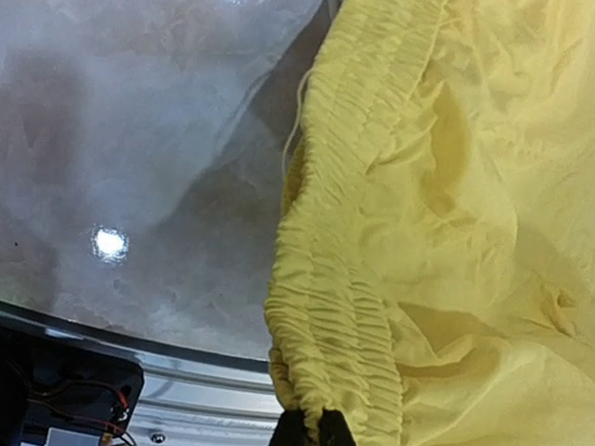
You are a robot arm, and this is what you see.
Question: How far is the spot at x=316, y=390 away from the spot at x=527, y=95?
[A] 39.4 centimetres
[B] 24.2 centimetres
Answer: B

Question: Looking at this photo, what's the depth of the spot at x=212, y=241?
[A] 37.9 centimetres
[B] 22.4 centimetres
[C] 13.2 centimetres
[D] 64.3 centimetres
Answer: B

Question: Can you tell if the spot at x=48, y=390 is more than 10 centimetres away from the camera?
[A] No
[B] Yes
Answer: B

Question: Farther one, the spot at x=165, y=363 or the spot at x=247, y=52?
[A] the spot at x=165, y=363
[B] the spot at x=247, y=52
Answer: A

